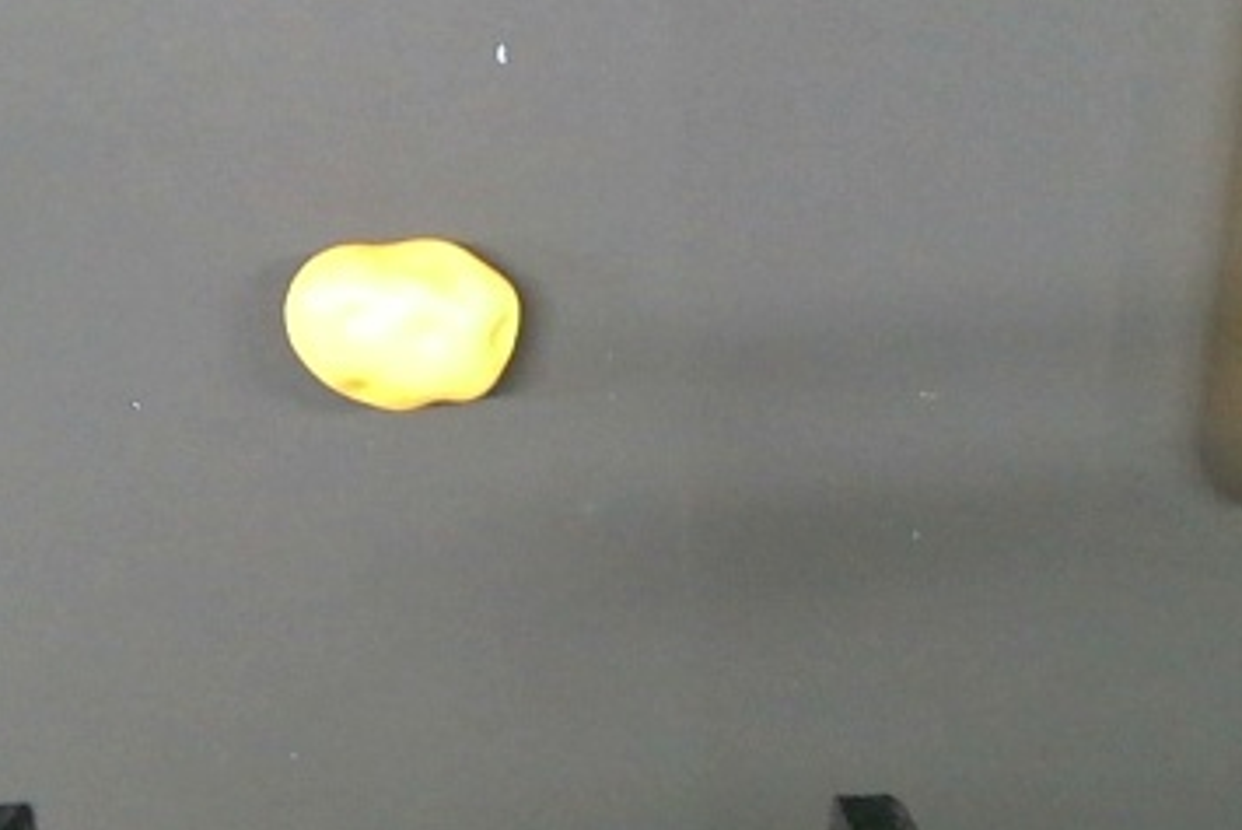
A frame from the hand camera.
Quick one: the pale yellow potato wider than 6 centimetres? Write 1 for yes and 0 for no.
1
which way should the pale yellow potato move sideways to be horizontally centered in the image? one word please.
right
